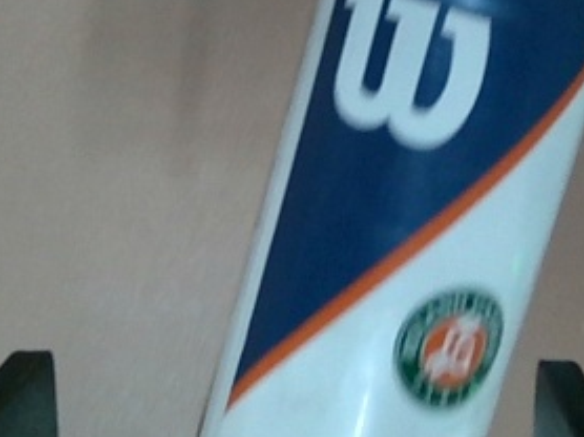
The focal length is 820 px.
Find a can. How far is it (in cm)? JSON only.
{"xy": [425, 217], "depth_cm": 18.0}
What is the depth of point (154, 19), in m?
0.243
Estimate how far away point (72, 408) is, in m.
0.255
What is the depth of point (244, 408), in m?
0.197
